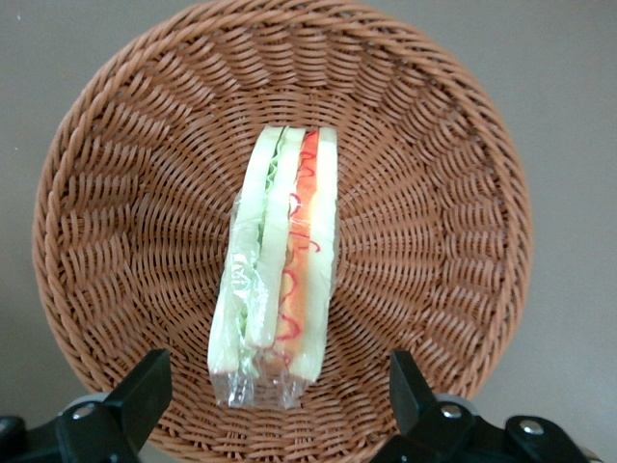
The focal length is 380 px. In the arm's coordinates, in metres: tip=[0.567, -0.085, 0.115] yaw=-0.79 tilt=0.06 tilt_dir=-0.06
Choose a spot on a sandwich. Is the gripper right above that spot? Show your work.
Sandwich: at (279, 281)
Where the gripper would land: (283, 356)
Offset right in the image: about -0.001 m
Offset up in the image: about 0.032 m
Image right, in the arm's axes = (cos(yaw), sin(yaw)) = (cos(-0.79), sin(-0.79)) = (0.704, -0.710)
Image up, in the arm's axes = (-sin(yaw), cos(yaw)) = (0.710, 0.704)
Move = offset right * image right + offset up * image up = -0.001 * (0.704, -0.710) + 0.032 * (0.710, 0.704) = (0.022, 0.023) m
Goal = tip + move = (0.567, -0.085) + (0.022, 0.023) = (0.589, -0.062) m
Length of the move = sqrt(0.022^2 + 0.023^2) = 0.032 m
Lined up (within 0.02 m)? 0.032 >= 0.02, so no
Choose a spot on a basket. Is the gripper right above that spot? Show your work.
Basket: at (95, 193)
Where the gripper would land: (283, 356)
Offset right in the image: about -0.114 m
Offset up in the image: about 0.071 m
Image right, in the arm's axes = (cos(yaw), sin(yaw)) = (cos(-0.79), sin(-0.79)) = (0.704, -0.710)
Image up, in the arm's axes = (-sin(yaw), cos(yaw)) = (0.710, 0.704)
Move = offset right * image right + offset up * image up = -0.114 * (0.704, -0.710) + 0.071 * (0.710, 0.704) = (-0.030, 0.131) m
Goal = tip + move = (0.567, -0.085) + (-0.030, 0.131) = (0.537, 0.046) m
Length of the move = sqrt((-0.030)^2 + 0.131^2) = 0.134 m
Lined up (within 0.02 m)? 0.134 >= 0.02, so no
